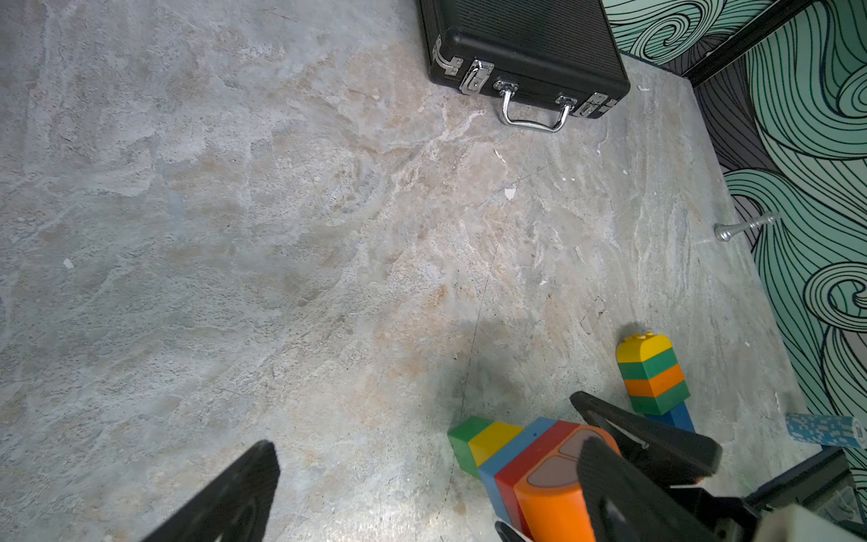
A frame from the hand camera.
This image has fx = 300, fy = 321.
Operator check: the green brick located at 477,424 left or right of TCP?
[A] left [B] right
B
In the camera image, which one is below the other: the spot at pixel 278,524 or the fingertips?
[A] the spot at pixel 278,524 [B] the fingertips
A
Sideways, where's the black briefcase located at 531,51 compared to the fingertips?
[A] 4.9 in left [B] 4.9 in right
B
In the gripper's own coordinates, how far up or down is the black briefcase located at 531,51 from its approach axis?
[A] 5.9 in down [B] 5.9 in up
B
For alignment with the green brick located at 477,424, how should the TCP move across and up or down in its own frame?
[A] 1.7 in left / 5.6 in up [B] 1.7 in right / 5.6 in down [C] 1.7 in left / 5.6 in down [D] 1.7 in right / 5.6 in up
B
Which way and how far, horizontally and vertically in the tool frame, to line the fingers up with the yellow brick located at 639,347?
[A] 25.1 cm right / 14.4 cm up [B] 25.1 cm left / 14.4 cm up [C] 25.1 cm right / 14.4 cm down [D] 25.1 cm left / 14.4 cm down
C
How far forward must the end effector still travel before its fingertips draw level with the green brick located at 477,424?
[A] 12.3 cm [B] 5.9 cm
A
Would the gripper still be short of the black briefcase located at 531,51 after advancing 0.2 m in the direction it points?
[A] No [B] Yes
B
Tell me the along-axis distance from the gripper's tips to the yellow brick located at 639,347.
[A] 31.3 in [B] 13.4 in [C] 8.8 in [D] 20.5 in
C
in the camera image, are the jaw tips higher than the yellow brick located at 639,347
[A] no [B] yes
A
